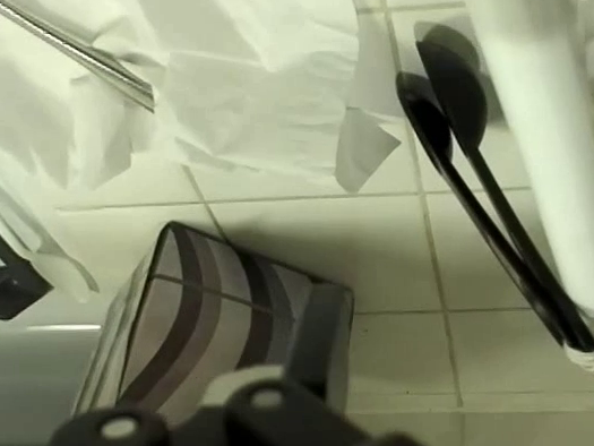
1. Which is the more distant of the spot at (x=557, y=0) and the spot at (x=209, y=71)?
That's the spot at (x=209, y=71).
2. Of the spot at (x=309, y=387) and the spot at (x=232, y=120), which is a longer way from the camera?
My answer is the spot at (x=232, y=120).
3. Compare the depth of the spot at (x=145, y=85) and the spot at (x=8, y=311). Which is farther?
It would be the spot at (x=8, y=311).
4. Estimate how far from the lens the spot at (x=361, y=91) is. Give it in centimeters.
Maybe 33.9 centimeters.
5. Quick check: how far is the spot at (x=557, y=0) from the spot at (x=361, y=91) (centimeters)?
~17.0 centimeters
